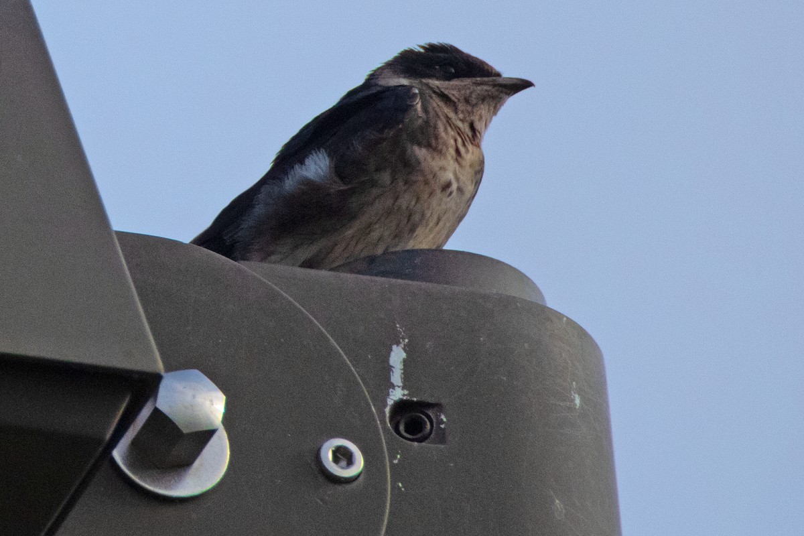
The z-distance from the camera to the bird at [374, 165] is 593 mm.
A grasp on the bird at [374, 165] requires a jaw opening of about 57 mm.
